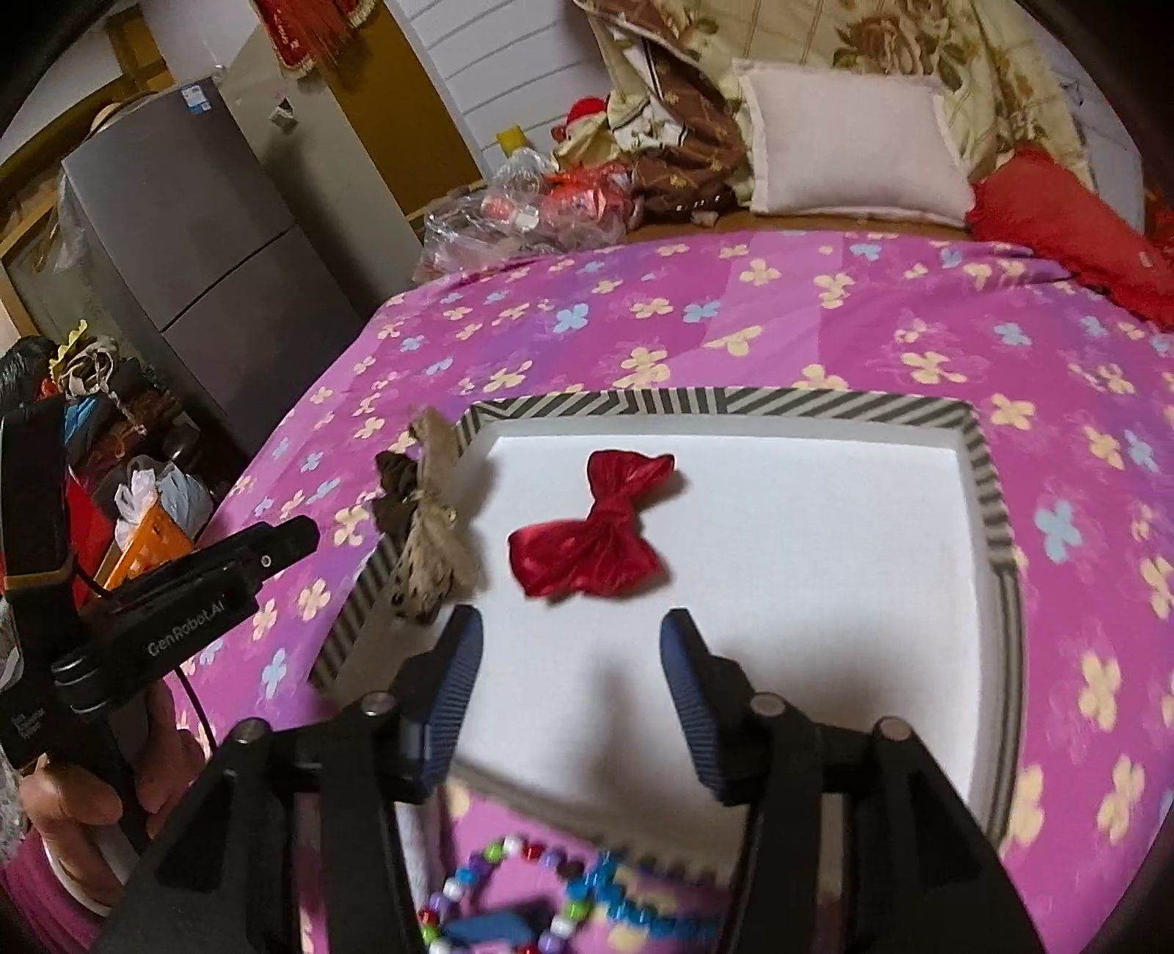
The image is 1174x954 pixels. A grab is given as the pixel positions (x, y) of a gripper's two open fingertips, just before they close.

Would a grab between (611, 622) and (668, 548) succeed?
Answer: Yes

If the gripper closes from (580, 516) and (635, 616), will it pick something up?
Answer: Yes

